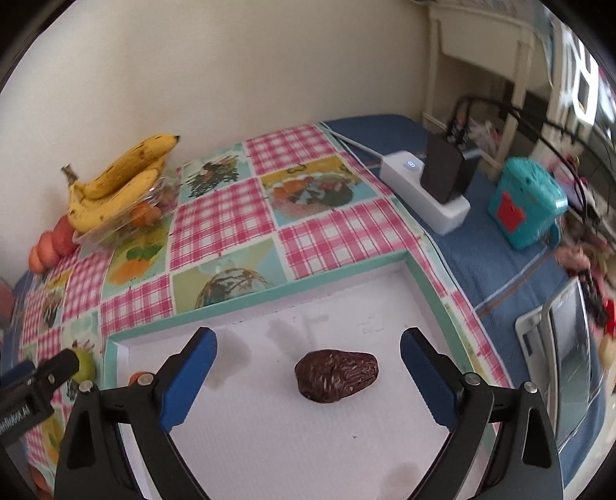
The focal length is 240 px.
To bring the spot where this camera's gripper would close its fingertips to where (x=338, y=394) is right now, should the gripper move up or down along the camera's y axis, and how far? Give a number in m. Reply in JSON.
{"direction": "down", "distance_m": 0.041}

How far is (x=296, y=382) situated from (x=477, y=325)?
0.16m

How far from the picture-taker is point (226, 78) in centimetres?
26.9

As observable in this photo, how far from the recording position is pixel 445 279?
186mm

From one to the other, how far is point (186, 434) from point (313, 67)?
502 millimetres

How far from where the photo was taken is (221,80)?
0.27 meters

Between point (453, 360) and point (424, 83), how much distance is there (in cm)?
51.2

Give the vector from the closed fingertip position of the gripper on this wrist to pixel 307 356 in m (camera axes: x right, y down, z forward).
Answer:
(-0.001, 0.023, 0.016)

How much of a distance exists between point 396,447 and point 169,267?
0.861 ft

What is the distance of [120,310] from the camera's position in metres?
0.20

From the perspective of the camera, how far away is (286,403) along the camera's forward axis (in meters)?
0.15

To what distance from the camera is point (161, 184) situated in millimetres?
236

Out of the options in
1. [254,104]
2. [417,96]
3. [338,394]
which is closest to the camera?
[338,394]

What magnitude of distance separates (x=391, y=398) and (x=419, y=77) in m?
0.54

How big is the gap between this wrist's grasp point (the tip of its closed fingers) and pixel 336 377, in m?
0.04

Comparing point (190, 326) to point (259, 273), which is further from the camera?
point (259, 273)

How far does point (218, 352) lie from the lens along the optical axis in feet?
0.57

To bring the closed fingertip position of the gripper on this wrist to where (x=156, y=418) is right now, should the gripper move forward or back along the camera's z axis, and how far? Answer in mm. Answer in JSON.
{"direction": "back", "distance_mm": 82}

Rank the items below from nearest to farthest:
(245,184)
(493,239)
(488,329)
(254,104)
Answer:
(488,329), (493,239), (245,184), (254,104)

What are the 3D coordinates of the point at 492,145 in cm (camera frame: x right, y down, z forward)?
(34.2, -21.8, 29.1)

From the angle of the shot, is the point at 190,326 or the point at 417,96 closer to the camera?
the point at 190,326

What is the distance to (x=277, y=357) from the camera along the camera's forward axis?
16.7cm

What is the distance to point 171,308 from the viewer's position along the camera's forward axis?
7.75 inches

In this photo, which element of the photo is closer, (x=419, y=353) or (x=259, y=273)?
(x=419, y=353)

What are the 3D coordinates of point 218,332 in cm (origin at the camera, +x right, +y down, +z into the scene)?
(-7.4, 5.7, 18.2)

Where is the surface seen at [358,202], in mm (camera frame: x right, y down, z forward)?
(53, -65, 234)

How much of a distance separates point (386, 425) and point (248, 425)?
9.8 cm
